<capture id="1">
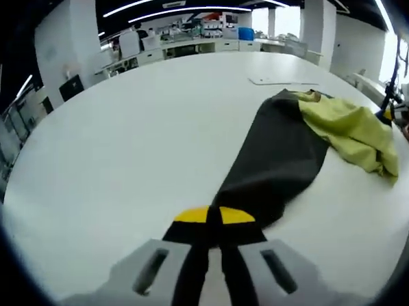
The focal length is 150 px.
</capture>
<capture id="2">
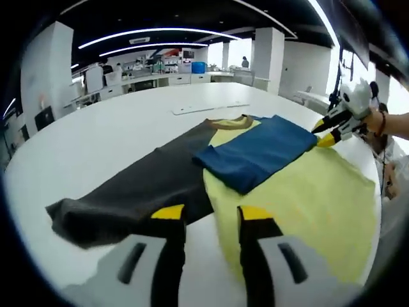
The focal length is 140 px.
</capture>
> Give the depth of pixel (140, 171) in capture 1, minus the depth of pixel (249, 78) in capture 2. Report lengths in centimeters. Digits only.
-212.9
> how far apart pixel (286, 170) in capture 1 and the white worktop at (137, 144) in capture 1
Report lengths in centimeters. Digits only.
22.8
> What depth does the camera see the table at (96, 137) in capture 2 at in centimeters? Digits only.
25.9
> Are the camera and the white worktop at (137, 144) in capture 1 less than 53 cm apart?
Yes
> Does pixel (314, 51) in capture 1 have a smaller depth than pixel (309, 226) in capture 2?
No
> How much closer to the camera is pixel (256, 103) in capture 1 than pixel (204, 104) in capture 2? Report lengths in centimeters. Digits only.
17.4
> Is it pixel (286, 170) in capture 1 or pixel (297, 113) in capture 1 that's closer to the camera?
pixel (286, 170) in capture 1
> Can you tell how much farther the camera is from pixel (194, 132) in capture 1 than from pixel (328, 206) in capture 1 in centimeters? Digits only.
11.3
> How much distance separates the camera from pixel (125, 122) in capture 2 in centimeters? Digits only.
33.2
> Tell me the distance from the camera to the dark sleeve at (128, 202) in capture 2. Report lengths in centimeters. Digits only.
13.2
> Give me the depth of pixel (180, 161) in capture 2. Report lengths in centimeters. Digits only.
20.1
